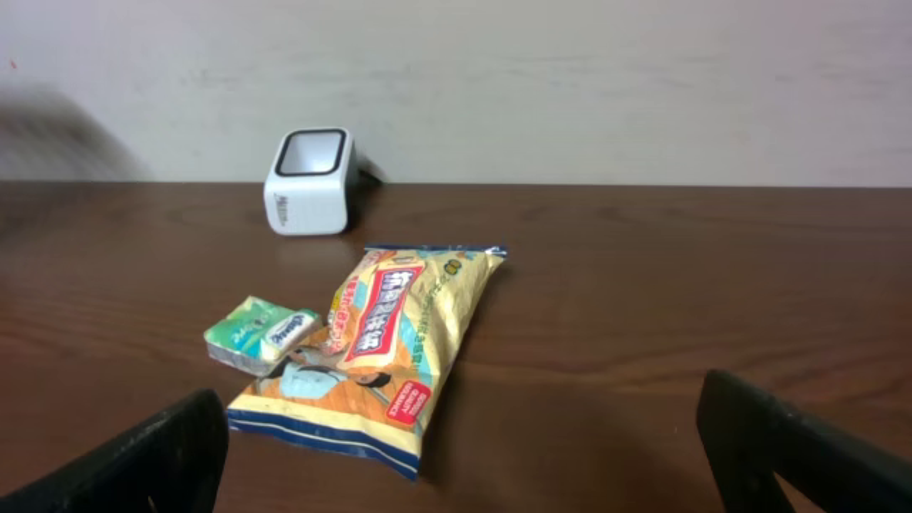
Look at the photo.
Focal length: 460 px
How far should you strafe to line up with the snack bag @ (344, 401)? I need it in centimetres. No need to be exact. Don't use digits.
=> left: six centimetres
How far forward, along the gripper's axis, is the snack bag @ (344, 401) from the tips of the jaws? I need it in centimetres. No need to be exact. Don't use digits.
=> thirteen centimetres
